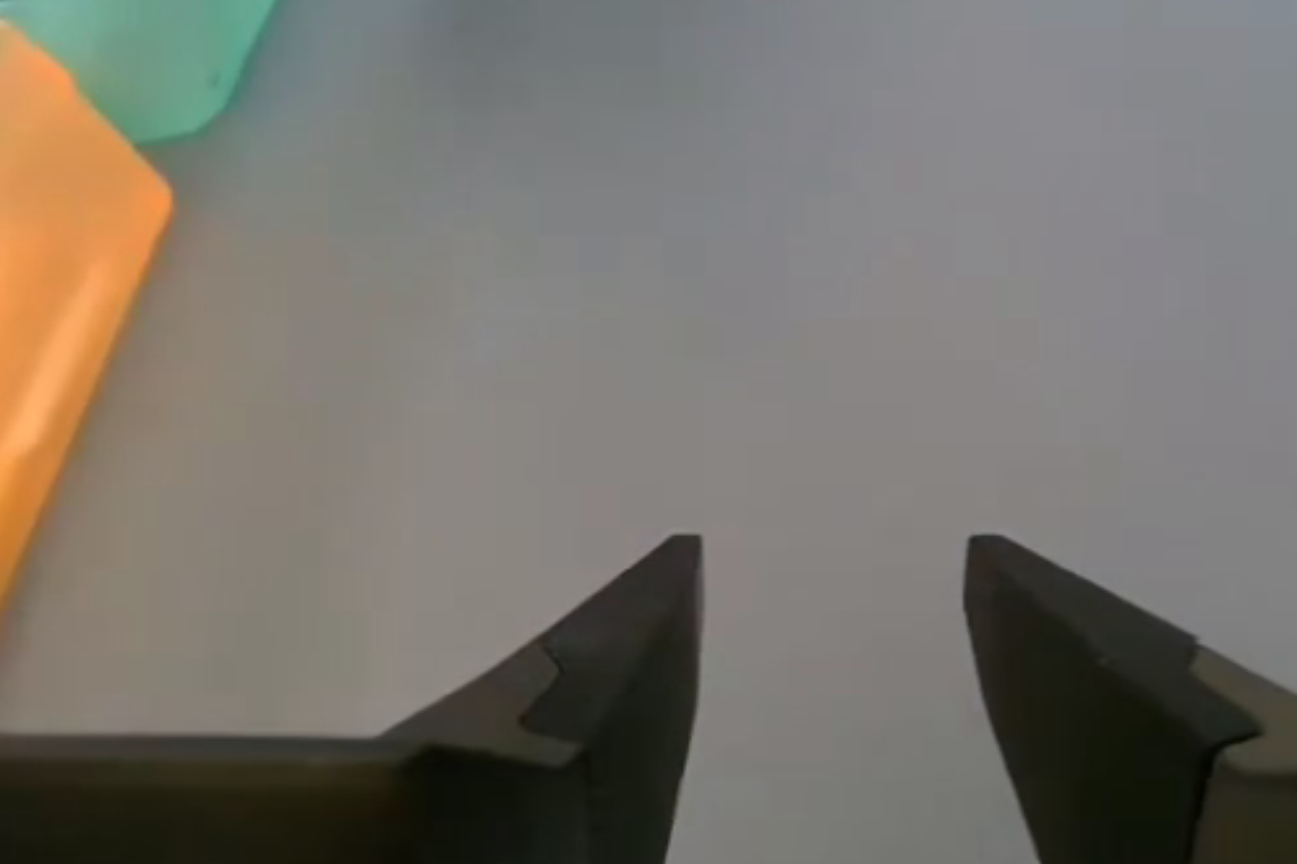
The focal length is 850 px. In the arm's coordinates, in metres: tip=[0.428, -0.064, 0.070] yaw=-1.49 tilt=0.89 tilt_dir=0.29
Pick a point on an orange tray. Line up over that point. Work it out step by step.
Orange tray: at (43, 204)
Where the gripper would land: (893, 686)
Gap right in the picture ~ -0.246 m
Gap up in the picture ~ 0.148 m
Picture right, in the arm's axes = (cos(yaw), sin(yaw)) = (cos(-1.49), sin(-1.49)) = (0.081, -0.997)
Picture up, in the arm's axes = (-sin(yaw), cos(yaw)) = (0.997, 0.081)
Move = gap right * picture right + gap up * picture up = -0.246 * (0.081, -0.997) + 0.148 * (0.997, 0.081) = (0.128, 0.257) m
Target = tip + move = (0.428, -0.064) + (0.128, 0.257) = (0.556, 0.193) m
Distance to move = sqrt(0.128**2 + 0.257**2) = 0.287 m
Already lined up (within 0.02 m)? 0.287 >= 0.02, so no
